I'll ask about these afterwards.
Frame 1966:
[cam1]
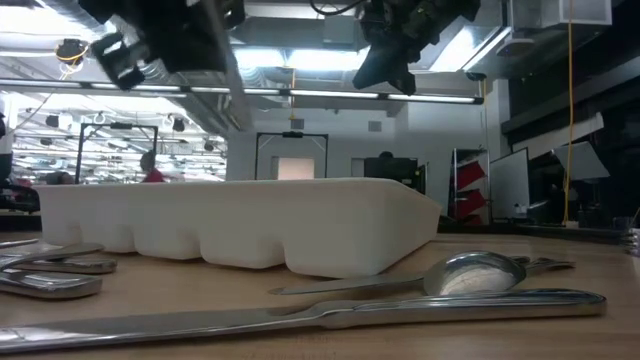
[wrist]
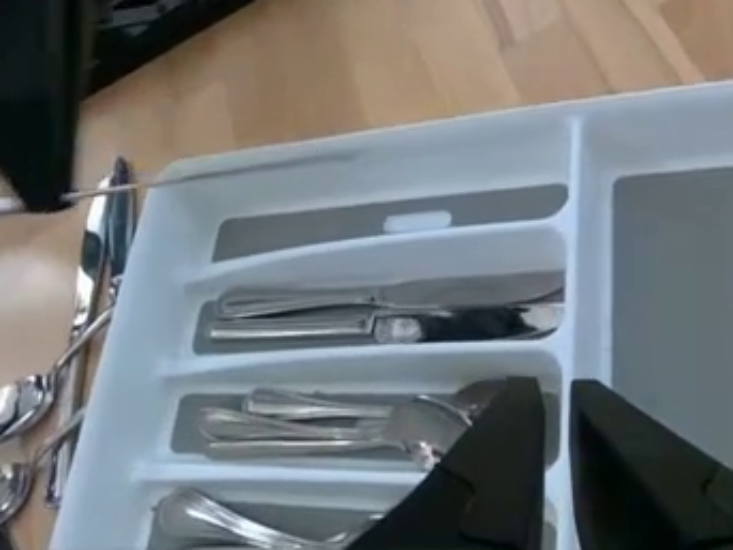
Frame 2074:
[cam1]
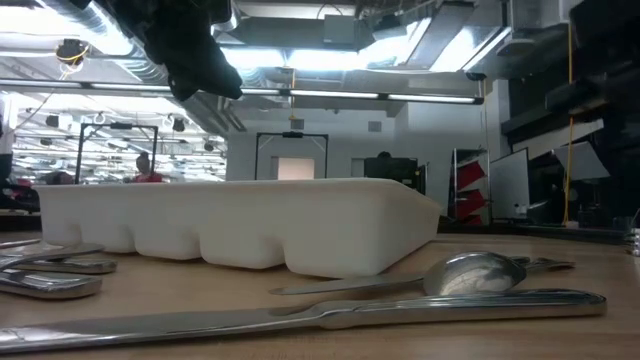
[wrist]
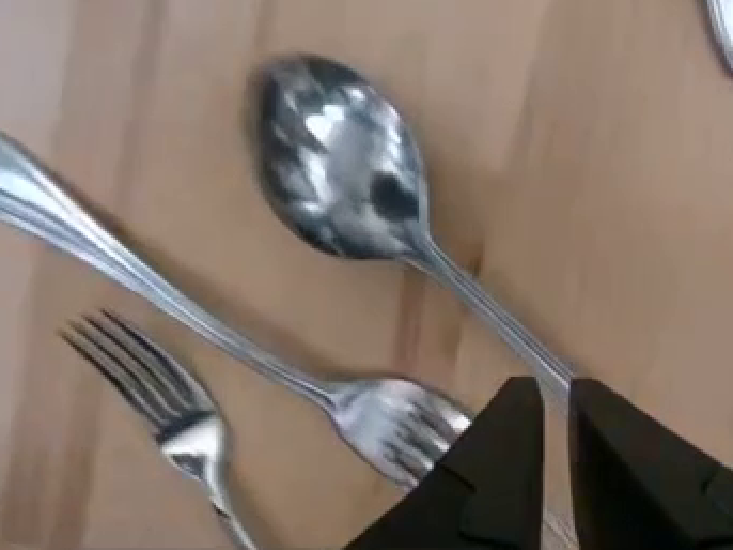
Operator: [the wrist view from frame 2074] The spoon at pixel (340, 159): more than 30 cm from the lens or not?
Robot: No.
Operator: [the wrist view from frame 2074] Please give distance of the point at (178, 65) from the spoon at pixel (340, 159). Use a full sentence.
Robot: The distance of the point at (178, 65) from the spoon at pixel (340, 159) is about 5.3 cm.
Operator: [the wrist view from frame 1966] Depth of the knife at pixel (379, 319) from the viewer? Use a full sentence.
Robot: The estimated depth of the knife at pixel (379, 319) from the camera is 38.8 cm.
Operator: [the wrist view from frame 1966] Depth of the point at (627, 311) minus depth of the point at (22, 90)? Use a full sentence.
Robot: Along the viewing axis, the point at (627, 311) lies beyond the point at (22, 90) by 9.5 cm.
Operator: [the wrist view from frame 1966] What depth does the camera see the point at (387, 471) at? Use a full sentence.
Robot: The point at (387, 471) sits 33.3 cm from the camera.
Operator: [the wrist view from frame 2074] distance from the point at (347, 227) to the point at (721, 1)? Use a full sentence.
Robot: The real-world distance between the point at (347, 227) and the point at (721, 1) is approximately 10.6 cm.
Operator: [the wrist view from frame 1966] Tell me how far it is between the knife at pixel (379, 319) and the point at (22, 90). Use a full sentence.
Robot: From the knife at pixel (379, 319) to the point at (22, 90) it is 20.6 cm.
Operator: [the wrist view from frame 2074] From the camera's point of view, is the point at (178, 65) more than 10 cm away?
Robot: Yes.
